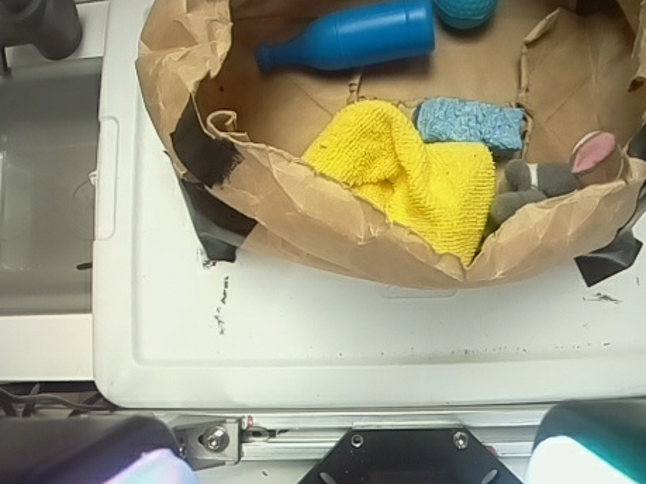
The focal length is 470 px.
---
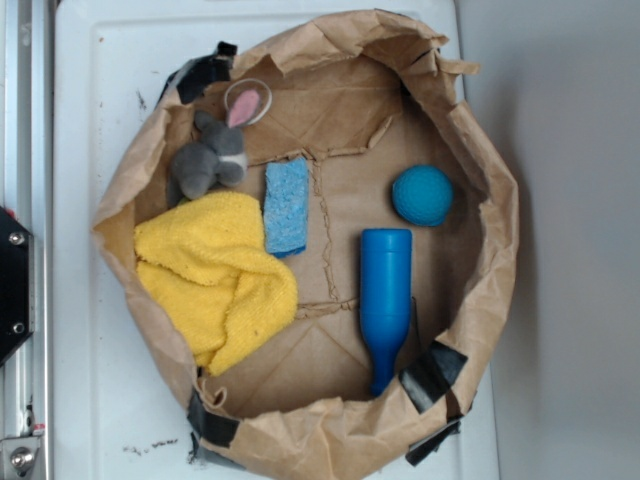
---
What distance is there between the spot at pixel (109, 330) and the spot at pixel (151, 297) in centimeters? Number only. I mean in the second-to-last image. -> 3.4
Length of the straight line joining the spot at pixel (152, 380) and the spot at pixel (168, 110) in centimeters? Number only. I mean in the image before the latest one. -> 17.5
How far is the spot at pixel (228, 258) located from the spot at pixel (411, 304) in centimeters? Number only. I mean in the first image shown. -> 11.6
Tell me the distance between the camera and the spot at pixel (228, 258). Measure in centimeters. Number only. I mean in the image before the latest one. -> 29.1
